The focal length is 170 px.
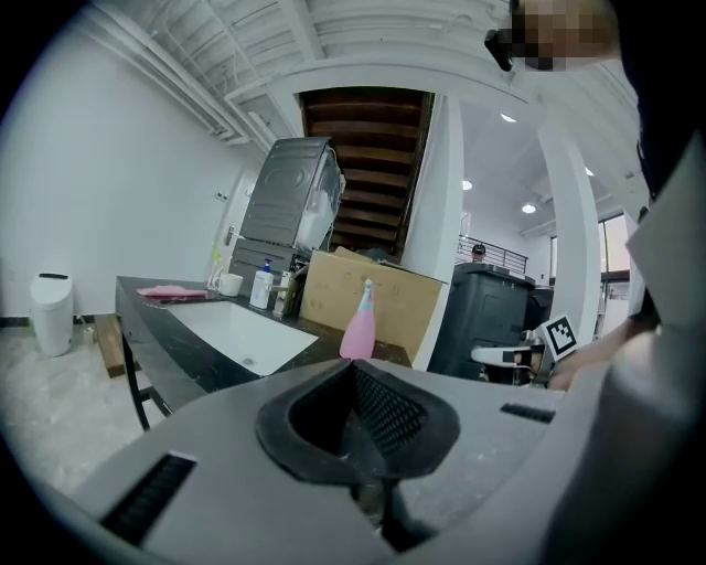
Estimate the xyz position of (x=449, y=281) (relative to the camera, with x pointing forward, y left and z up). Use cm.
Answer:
(77.2, -48.5, -0.5)

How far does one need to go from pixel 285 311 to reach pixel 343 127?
1.95 metres

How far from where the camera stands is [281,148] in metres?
1.02

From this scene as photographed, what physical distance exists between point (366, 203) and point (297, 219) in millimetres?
1499

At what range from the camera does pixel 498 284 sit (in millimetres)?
809

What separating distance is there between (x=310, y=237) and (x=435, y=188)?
991mm

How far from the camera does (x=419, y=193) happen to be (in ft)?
5.96

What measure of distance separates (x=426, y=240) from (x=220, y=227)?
9.187 feet

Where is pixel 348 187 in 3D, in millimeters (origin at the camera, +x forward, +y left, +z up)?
(2088, 71, 1278)

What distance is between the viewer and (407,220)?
217.9 cm

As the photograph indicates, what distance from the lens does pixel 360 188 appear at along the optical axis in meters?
2.06

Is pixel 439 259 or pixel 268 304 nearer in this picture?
pixel 268 304

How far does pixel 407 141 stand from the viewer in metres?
1.39

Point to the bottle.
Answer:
[359, 332]

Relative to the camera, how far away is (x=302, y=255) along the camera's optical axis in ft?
3.42

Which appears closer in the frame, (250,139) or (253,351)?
(253,351)

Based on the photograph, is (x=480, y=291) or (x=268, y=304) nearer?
(x=268, y=304)

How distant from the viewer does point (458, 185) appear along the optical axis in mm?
784
